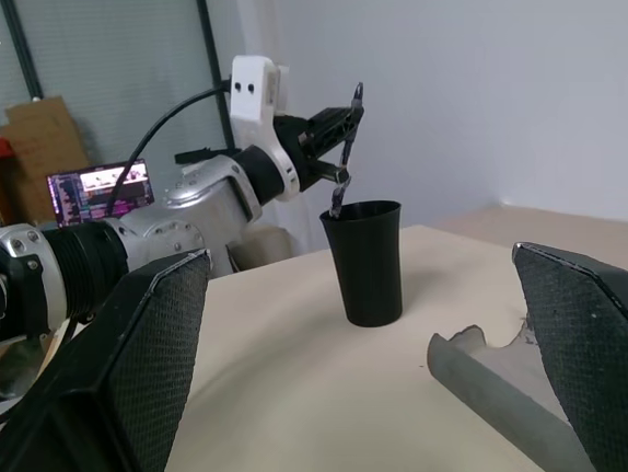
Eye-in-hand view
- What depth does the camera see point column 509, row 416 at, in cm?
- 26.5 cm
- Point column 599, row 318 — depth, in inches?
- 2.7 in
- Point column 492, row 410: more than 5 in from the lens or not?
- Yes
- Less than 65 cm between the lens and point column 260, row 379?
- Yes
